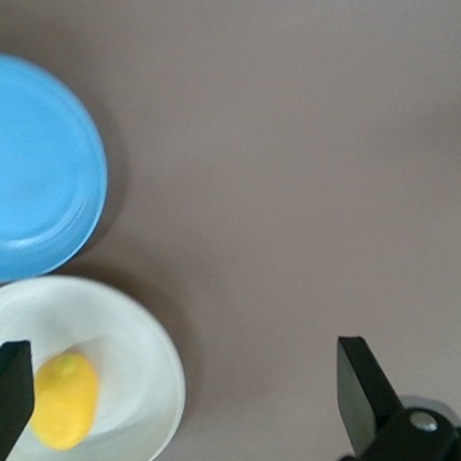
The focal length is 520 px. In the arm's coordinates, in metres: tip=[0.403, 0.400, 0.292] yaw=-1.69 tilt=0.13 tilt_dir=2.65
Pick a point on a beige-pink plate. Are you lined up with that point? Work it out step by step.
Beige-pink plate: at (130, 358)
Spot straight below the gripper: (219, 148)
Offset right in the image ≈ -0.088 m
Offset up in the image ≈ -0.205 m
Image right, in the arm's axes = (cos(yaw), sin(yaw)) = (cos(-1.69), sin(-1.69)) = (-0.119, -0.993)
Image up, in the arm's axes = (-sin(yaw), cos(yaw)) = (0.993, -0.119)
Move = offset right · image right + offset up · image up = -0.088 · (-0.119, -0.993) + (-0.205) · (0.993, -0.119) = (-0.193, 0.112) m
Target = tip + move = (0.403, 0.400) + (-0.193, 0.112) = (0.210, 0.512) m
Distance to move = √((-0.193)² + 0.112²) = 0.223 m
Lined up (within 0.02 m)? 0.223 ≥ 0.02, so no
